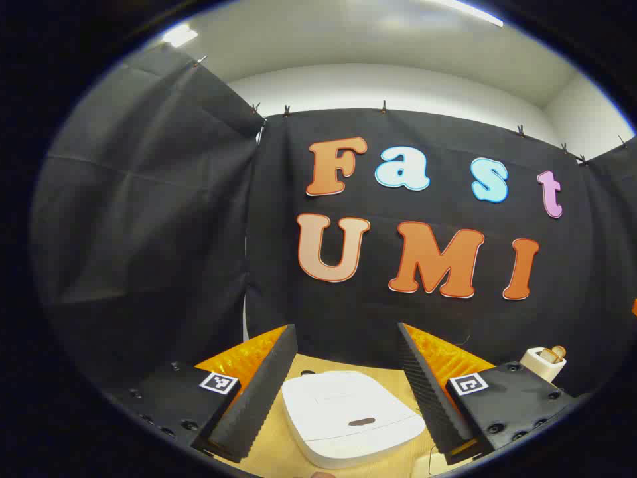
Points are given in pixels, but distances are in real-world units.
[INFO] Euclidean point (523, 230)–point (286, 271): 1.089 meters
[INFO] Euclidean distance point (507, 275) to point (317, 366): 0.891 meters
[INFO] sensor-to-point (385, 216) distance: 0.794 meters
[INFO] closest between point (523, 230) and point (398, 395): point (398, 395)
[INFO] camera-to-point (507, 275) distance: 0.590 meters
